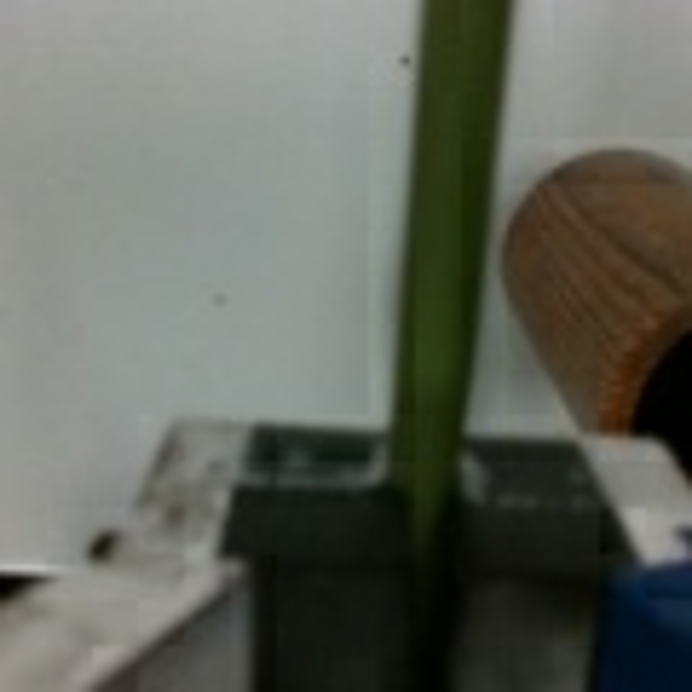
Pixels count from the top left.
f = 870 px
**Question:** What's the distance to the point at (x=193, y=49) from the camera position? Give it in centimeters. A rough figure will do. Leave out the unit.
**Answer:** 33

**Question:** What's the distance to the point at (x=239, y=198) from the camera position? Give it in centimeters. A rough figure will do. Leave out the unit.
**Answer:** 35

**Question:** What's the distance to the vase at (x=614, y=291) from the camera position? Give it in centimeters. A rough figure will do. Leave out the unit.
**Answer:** 25

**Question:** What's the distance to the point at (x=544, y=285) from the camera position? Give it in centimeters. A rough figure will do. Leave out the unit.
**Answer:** 30

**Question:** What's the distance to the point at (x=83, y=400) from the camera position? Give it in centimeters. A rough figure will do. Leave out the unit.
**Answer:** 39

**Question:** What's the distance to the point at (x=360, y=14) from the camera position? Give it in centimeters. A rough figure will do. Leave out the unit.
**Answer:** 33

